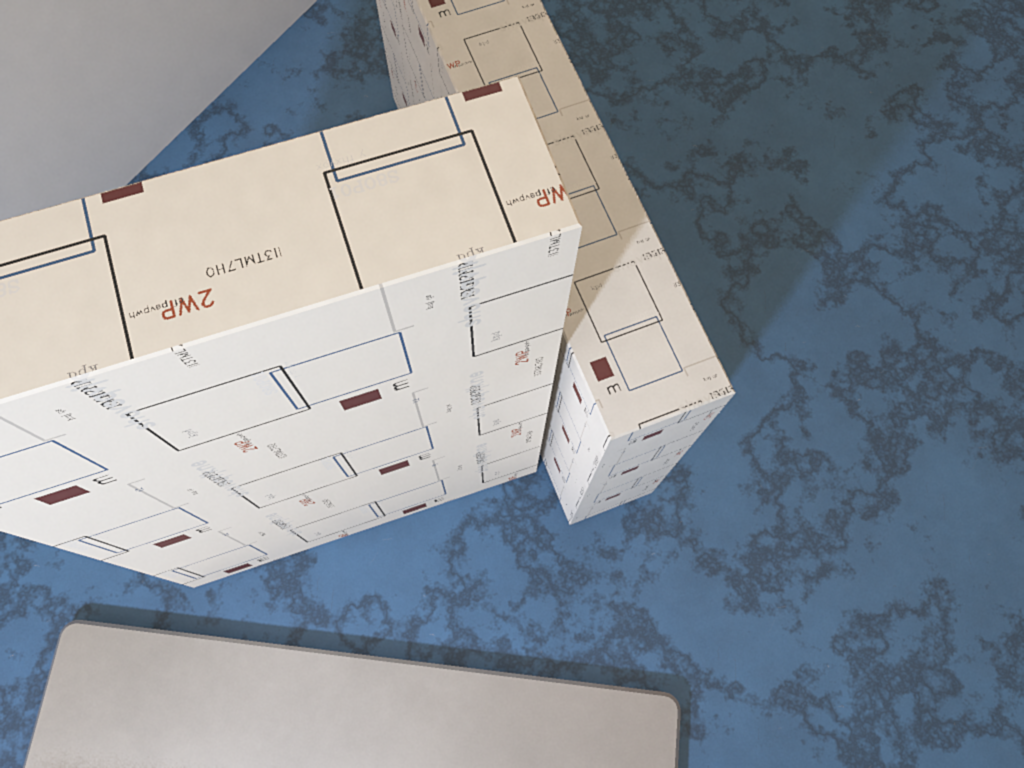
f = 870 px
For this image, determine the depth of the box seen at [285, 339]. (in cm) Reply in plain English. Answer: Roughly 23.2 cm.
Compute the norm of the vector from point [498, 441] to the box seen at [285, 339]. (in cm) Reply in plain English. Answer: Just about 19.0 cm.
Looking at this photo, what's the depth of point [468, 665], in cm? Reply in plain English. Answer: Estimated at 47.1 cm.
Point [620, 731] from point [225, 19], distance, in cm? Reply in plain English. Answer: 48.5 cm
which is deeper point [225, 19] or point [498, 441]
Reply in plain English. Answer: That's point [225, 19].
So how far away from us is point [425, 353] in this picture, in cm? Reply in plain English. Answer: I'd estimate 27.6 cm.
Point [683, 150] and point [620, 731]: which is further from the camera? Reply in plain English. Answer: Point [683, 150], by depth.
